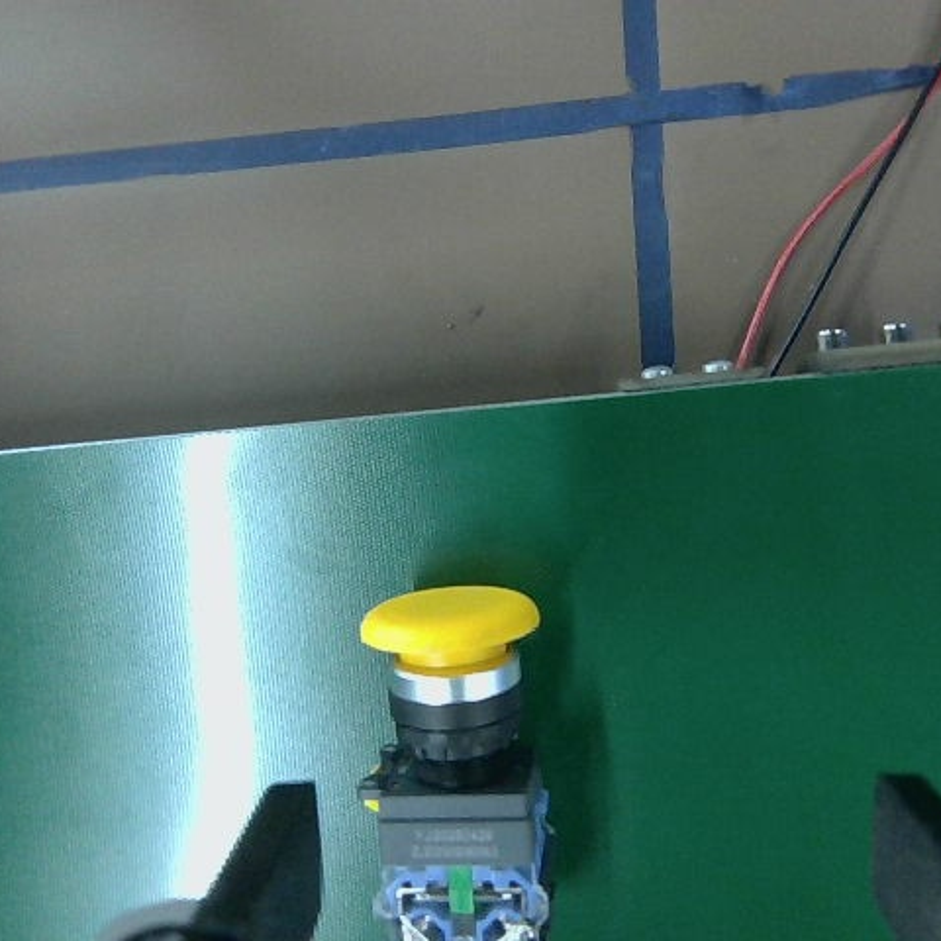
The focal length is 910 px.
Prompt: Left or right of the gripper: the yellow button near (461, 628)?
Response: left

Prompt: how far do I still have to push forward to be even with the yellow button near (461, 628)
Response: 4.5 cm

